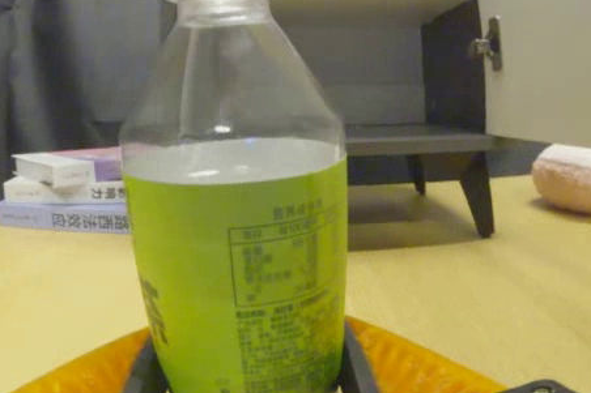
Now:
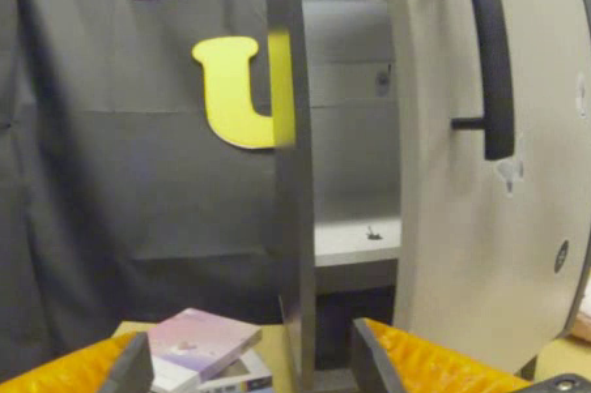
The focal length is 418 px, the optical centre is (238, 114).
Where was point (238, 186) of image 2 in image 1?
hidden
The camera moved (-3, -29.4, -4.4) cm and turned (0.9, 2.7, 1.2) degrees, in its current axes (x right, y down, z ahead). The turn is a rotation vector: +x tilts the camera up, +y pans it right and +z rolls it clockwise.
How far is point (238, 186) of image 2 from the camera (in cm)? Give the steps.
Same point in image 1: hidden, so can't triangulate
Estimated depth ≈ 51.8 cm
